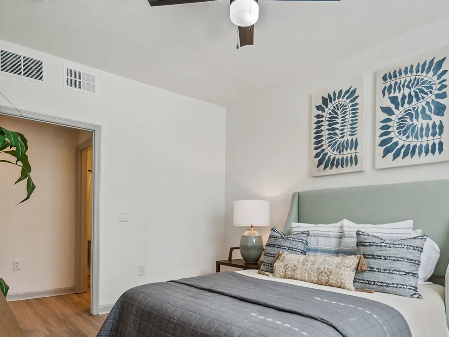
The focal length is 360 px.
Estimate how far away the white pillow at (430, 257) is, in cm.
255.1
